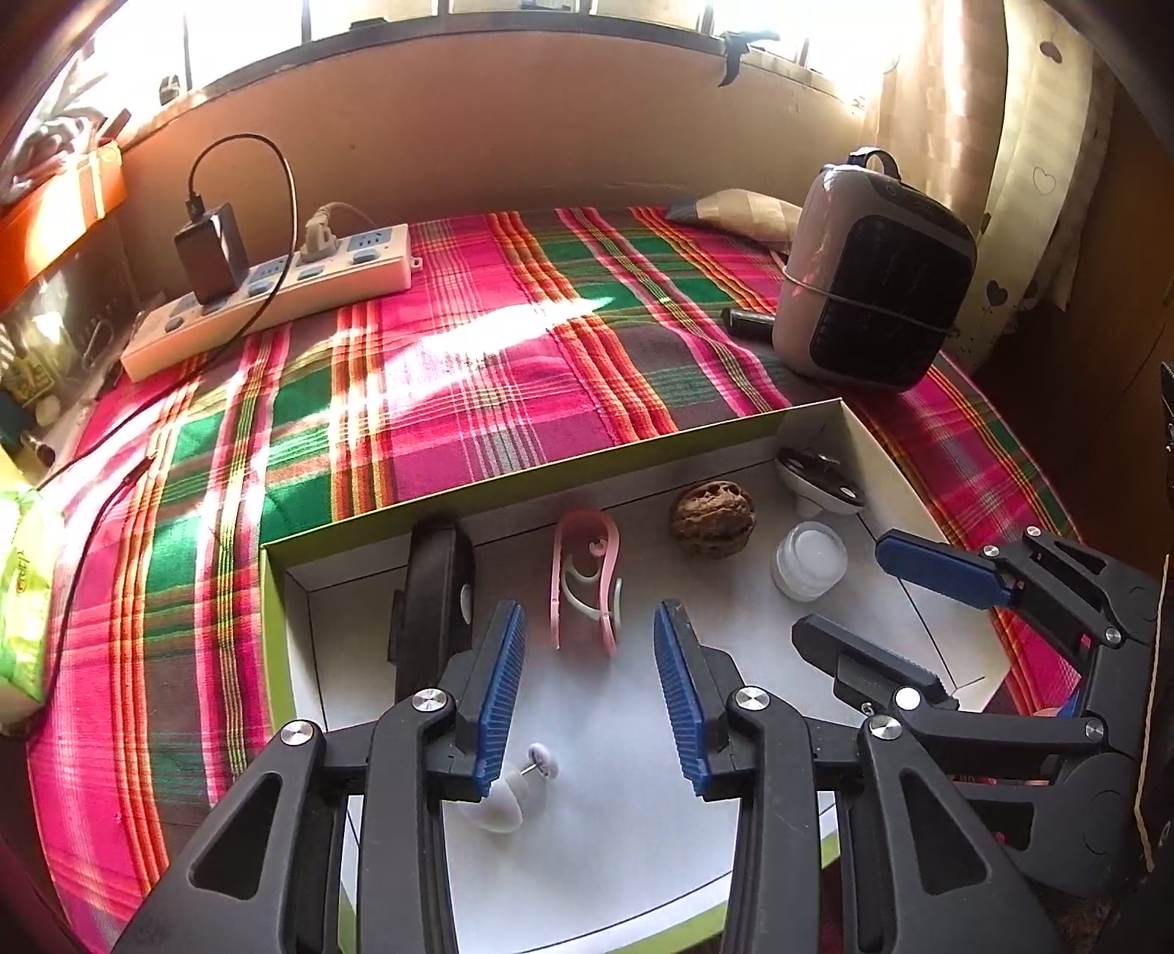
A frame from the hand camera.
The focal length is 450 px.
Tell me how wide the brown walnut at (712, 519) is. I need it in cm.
Approximately 3 centimeters
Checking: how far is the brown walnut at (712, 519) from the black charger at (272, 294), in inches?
Approximately 12 inches
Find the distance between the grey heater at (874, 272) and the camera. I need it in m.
Approximately 0.17 meters
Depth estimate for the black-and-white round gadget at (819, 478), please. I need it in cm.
Approximately 17 centimeters
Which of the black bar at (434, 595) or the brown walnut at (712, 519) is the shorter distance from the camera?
The black bar
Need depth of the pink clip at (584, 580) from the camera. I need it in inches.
Approximately 6 inches
